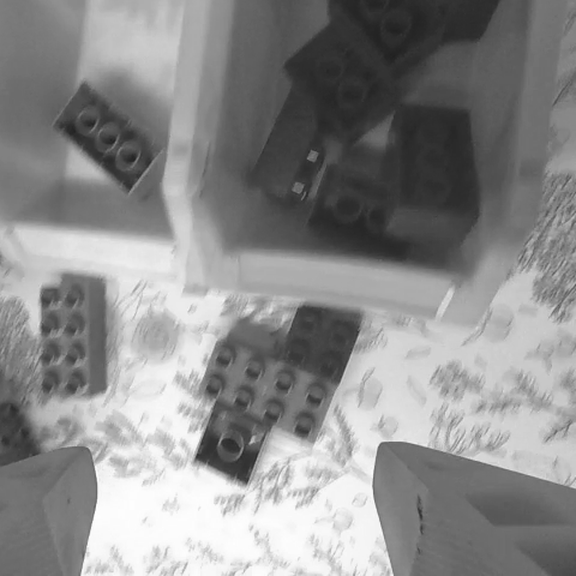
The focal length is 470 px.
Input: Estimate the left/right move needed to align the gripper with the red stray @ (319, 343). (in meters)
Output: right by 0.043
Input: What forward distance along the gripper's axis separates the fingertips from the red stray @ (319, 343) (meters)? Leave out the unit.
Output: 0.123
